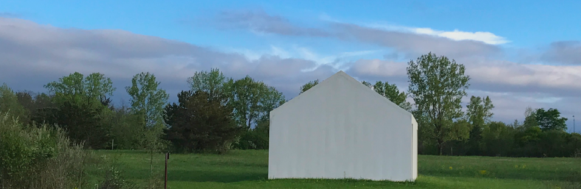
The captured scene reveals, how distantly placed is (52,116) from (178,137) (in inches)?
455

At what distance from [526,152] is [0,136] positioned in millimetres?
46995

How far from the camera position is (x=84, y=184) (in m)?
14.9

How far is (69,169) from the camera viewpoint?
1449 cm

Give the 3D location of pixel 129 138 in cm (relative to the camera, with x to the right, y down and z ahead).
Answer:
(-1457, 395, 5840)

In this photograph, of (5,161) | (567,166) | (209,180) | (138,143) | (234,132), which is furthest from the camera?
(138,143)

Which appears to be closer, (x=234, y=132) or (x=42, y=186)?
(x=42, y=186)

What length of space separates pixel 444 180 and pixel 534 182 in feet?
13.4

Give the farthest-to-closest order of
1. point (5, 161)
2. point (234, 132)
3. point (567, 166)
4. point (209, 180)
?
1. point (234, 132)
2. point (567, 166)
3. point (209, 180)
4. point (5, 161)

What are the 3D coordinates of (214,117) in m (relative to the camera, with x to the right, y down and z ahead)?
(-5.18, 1.58, 43.97)

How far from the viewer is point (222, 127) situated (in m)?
44.0

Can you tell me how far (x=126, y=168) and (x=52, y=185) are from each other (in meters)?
9.55

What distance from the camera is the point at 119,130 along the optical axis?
5851 centimetres

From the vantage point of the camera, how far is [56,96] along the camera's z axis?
217 feet

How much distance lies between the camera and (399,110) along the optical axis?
2216 centimetres

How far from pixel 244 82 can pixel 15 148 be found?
55.9 metres

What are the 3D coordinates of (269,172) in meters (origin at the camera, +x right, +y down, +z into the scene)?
(-0.75, 2.83, 23.11)

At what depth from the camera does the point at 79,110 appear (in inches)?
1906

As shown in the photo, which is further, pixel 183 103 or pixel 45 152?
pixel 183 103

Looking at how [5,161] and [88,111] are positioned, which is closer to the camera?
[5,161]

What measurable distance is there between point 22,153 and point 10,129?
0.64 m

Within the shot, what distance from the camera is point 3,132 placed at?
44.4 feet

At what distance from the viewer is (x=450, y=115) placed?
51.2 m
